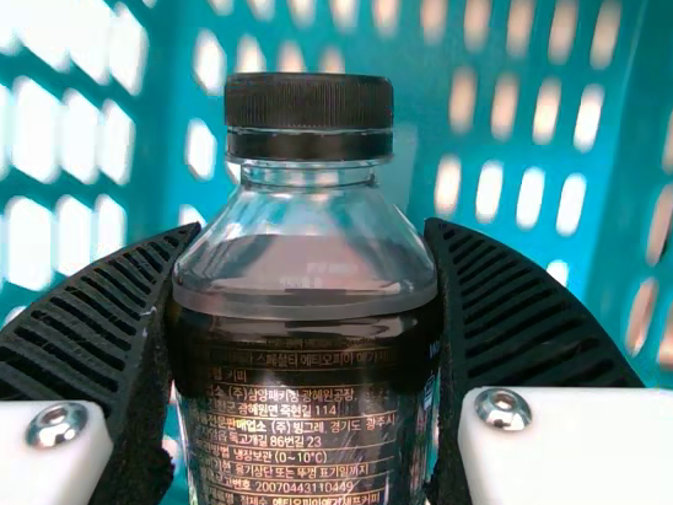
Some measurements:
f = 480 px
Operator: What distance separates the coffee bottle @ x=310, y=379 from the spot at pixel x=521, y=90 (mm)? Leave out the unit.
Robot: 164
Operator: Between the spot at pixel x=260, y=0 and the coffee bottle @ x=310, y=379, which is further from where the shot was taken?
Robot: spot at pixel x=260, y=0
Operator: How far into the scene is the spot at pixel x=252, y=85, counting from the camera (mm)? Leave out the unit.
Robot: 95
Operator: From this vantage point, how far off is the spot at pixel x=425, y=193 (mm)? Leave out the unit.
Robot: 208
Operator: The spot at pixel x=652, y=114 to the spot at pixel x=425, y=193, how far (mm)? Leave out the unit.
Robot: 94
